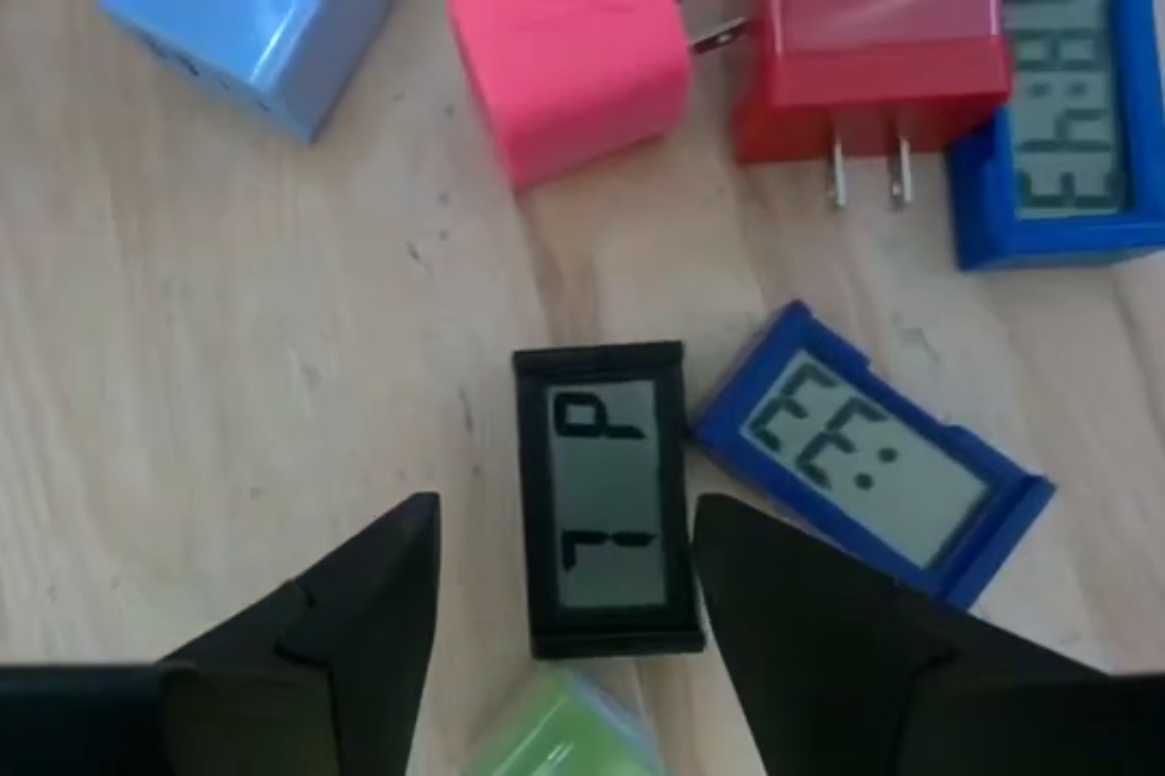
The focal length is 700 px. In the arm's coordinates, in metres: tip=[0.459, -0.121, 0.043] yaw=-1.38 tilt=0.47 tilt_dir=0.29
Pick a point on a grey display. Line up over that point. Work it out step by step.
Grey display: at (605, 432)
Where the gripper would land: (561, 508)
Offset right in the image ≈ 0.009 m
Offset up in the image ≈ 0.016 m
Image right, in the arm's axes = (cos(yaw), sin(yaw)) = (cos(-1.38), sin(-1.38)) = (0.190, -0.982)
Image up, in the arm's axes = (-sin(yaw), cos(yaw)) = (0.982, 0.190)
Move = offset right · image right + offset up · image up = 0.009 · (0.190, -0.982) + 0.016 · (0.982, 0.190) = (0.017, -0.006) m
Goal = tip + move = (0.459, -0.121) + (0.017, -0.006) = (0.476, -0.127) m
Length of the move = √(0.017² + (-0.006)²) = 0.018 m
Lined up already (within 0.02 m)? 0.018 < 0.02, so yes
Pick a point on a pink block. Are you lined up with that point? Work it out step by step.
Pink block: at (574, 63)
Where the gripper would land: (561, 508)
Offset right in the image ≈ 0.004 m
Offset up in the image ≈ 0.080 m
Image right, in the arm's axes = (cos(yaw), sin(yaw)) = (cos(-1.38), sin(-1.38)) = (0.190, -0.982)
Image up, in the arm's axes = (-sin(yaw), cos(yaw)) = (0.982, 0.190)
Move = offset right · image right + offset up · image up = 0.004 · (0.190, -0.982) + 0.080 · (0.982, 0.190) = (0.079, 0.011) m
Goal = tip + move = (0.459, -0.121) + (0.079, 0.011) = (0.538, -0.110) m
Length of the move = √(0.079² + 0.011²) = 0.080 m
Lined up (within 0.02 m)? 0.080 ≥ 0.02, so no
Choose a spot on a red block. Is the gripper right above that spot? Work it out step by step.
Red block: at (876, 67)
Where the gripper would land: (561, 508)
Offset right in the image ≈ 0.058 m
Offset up in the image ≈ 0.078 m
Image right, in the arm's axes = (cos(yaw), sin(yaw)) = (cos(-1.38), sin(-1.38)) = (0.190, -0.982)
Image up, in the arm's axes = (-sin(yaw), cos(yaw)) = (0.982, 0.190)
Move = offset right · image right + offset up · image up = 0.058 · (0.190, -0.982) + 0.078 · (0.982, 0.190) = (0.088, -0.042) m
Goal = tip + move = (0.459, -0.121) + (0.088, -0.042) = (0.547, -0.163) m
Length of the move = √(0.088² + (-0.042)²) = 0.098 m
Lined up (within 0.02 m)? 0.098 ≥ 0.02, so no
